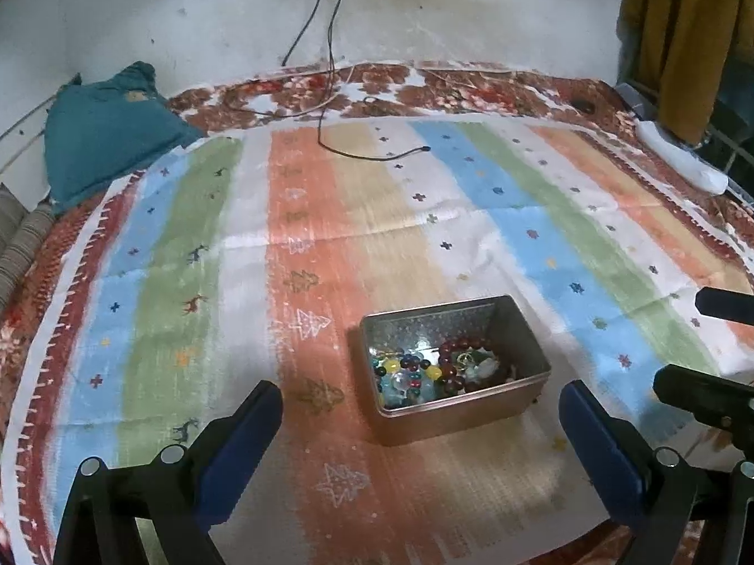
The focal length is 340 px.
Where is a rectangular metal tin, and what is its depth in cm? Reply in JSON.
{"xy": [518, 394], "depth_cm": 25.6}
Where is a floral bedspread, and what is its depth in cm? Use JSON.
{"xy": [470, 84], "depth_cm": 92.5}
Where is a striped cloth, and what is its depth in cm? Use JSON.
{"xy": [314, 233], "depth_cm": 43.9}
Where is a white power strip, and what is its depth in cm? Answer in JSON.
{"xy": [687, 161], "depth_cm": 79.0}
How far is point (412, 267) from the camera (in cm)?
41.7
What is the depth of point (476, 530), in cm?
20.6
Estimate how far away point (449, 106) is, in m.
0.851
